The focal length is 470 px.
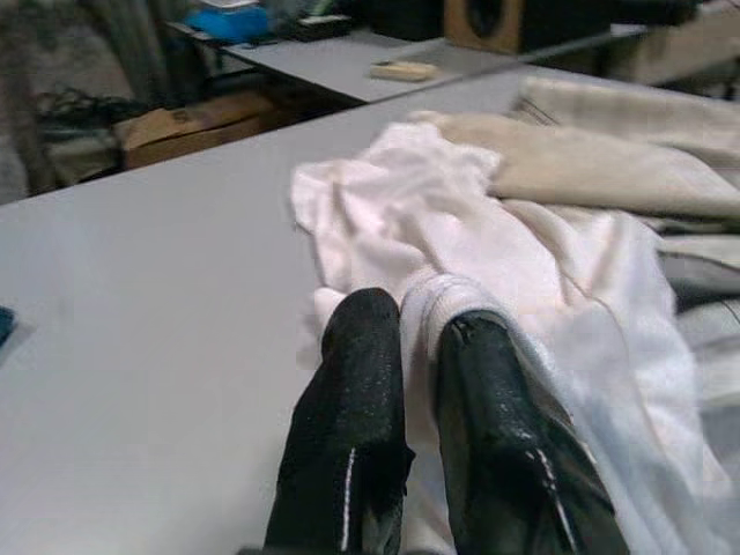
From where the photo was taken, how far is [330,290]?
1.008 feet

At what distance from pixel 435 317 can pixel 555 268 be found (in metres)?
0.158

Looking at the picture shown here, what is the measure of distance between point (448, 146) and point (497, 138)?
55 millimetres

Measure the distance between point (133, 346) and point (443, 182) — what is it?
10.02 inches

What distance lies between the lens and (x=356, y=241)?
1.034ft

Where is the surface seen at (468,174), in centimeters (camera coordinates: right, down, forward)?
(7.8, -8.7, 38.9)

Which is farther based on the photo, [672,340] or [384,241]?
[384,241]

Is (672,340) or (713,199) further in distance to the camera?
(713,199)

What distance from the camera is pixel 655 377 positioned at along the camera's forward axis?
0.601 ft

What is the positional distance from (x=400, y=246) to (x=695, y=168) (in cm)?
26.7

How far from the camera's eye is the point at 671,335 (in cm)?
19.9

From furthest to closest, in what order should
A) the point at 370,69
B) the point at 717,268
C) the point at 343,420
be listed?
the point at 370,69
the point at 717,268
the point at 343,420

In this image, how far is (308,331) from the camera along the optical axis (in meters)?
0.316

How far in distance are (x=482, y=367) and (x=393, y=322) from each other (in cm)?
1.8

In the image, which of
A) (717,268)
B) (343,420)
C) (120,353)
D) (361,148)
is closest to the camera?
(343,420)

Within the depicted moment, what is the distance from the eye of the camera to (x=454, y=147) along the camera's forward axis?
1.406 feet

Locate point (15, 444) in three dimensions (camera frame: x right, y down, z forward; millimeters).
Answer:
(-203, 94, 263)

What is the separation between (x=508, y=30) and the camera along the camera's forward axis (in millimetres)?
836

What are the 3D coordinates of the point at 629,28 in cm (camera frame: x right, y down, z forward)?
(50.0, -49.1, 90.9)

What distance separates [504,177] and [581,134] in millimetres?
102

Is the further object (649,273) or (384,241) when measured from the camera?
(384,241)

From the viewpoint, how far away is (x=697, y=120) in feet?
1.412

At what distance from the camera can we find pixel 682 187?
1.121 feet
